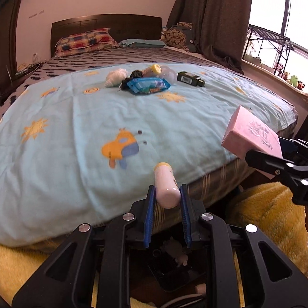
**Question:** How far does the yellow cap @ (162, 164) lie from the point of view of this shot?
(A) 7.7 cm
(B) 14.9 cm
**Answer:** B

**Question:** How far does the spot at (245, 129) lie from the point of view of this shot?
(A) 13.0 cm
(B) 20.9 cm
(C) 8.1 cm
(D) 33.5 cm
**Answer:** A

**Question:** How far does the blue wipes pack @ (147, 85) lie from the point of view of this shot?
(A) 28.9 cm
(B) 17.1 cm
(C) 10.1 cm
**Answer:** A

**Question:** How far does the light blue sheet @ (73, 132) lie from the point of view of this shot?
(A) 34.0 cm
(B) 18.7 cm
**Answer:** B

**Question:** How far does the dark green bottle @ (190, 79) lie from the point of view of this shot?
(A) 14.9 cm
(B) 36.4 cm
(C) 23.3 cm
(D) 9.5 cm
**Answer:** B

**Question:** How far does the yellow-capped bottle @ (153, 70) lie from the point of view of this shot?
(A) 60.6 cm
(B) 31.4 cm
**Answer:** B

